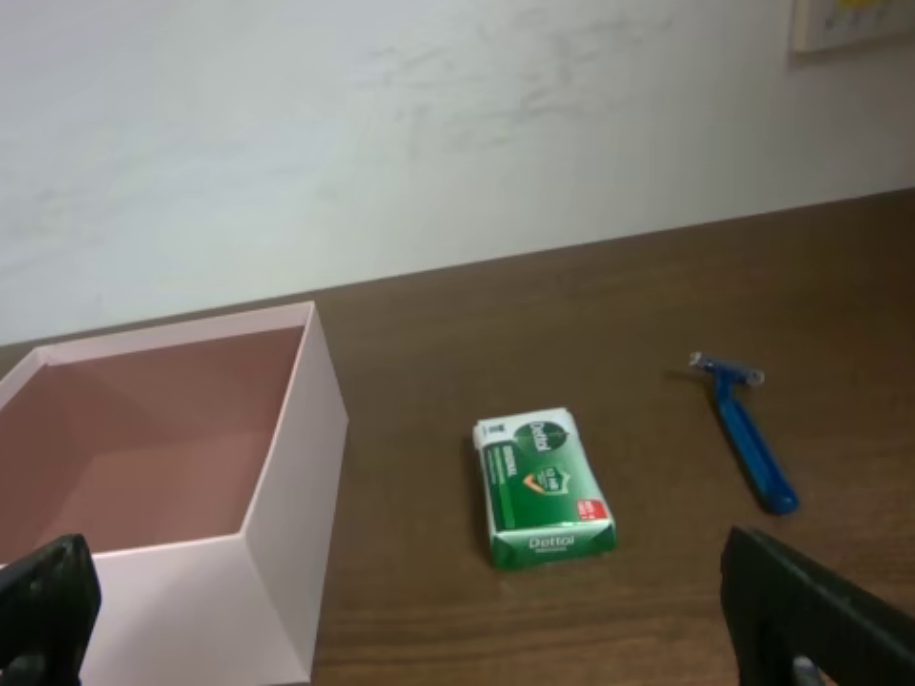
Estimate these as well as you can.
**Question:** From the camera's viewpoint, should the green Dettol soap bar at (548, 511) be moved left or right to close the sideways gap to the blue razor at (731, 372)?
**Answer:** Right

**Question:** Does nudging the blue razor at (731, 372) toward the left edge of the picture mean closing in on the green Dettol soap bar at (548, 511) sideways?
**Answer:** Yes

